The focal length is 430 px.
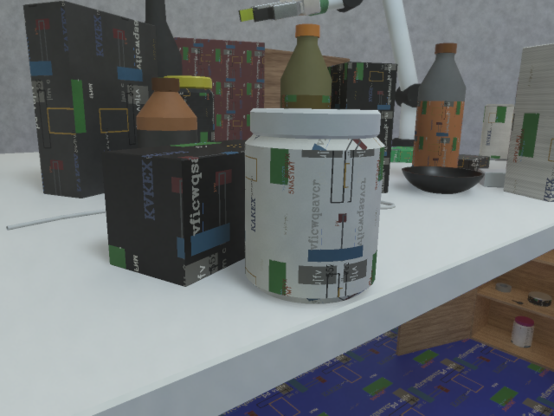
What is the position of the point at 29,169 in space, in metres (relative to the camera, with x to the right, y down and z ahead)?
(-0.413, -0.064, 0.723)

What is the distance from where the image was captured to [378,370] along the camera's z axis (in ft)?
5.641

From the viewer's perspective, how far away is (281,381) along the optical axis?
0.218m

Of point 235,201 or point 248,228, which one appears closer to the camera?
point 248,228

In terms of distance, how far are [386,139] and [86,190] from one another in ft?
1.222

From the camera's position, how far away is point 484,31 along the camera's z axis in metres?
3.328

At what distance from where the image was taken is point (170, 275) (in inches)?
10.56

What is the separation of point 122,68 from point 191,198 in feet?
1.191

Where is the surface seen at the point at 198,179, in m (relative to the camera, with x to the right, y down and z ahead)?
(-0.047, -0.017, 0.260)

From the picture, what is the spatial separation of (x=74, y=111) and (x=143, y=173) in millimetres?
277

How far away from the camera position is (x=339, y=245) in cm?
23.2

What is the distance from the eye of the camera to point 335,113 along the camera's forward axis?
219 millimetres

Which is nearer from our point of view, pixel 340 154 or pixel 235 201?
pixel 340 154

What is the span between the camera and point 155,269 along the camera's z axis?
0.274m

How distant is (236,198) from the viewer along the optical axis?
296 mm

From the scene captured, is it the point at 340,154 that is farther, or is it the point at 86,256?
the point at 86,256

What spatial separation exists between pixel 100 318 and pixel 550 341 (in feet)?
7.101
